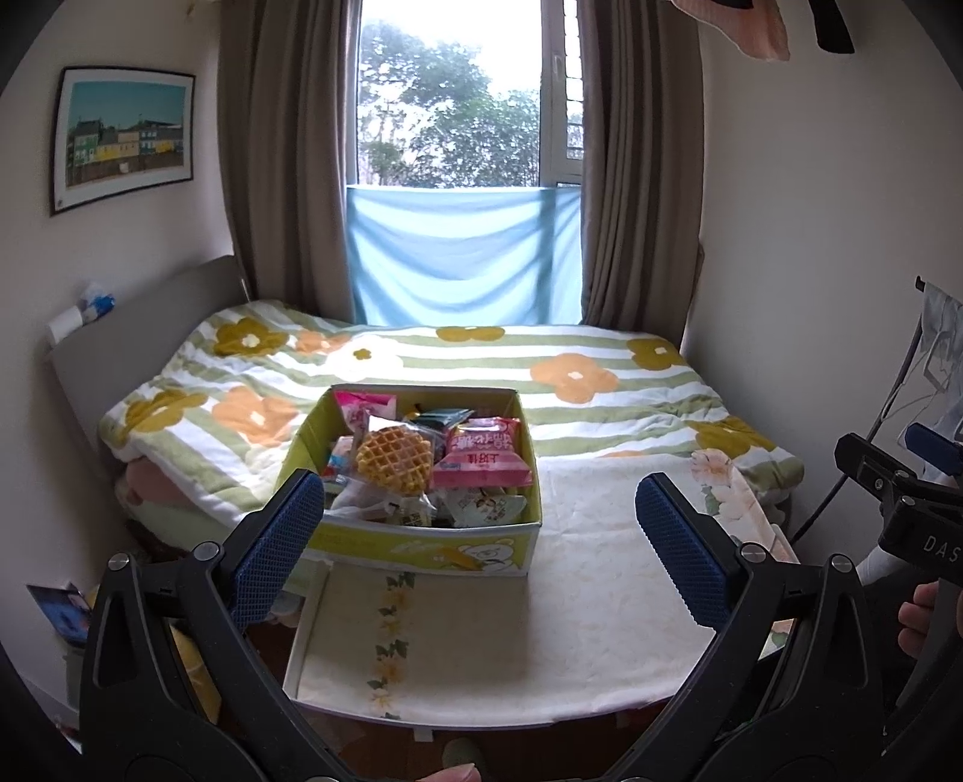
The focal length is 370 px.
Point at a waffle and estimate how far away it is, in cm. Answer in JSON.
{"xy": [396, 455], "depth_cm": 39.8}
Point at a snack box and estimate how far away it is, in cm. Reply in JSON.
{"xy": [419, 550], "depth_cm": 38.7}
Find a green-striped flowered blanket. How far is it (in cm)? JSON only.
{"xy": [218, 419], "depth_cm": 83.7}
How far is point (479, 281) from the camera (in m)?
1.651
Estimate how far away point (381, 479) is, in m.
0.373
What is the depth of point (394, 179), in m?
1.586
